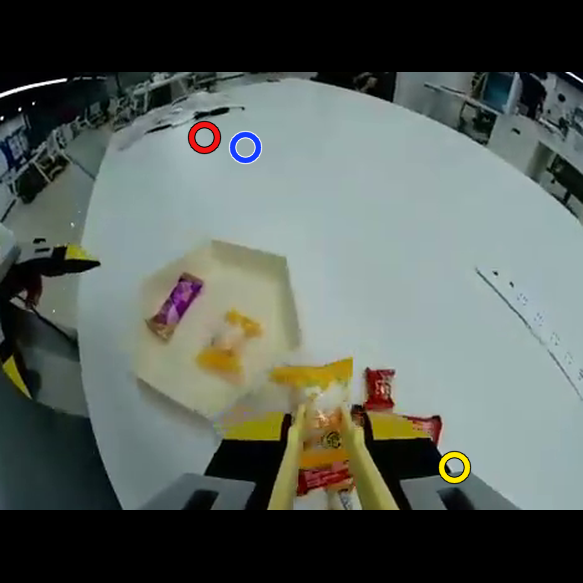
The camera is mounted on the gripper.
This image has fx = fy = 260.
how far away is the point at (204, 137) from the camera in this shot 68cm
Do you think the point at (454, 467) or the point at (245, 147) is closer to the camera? The point at (454, 467)
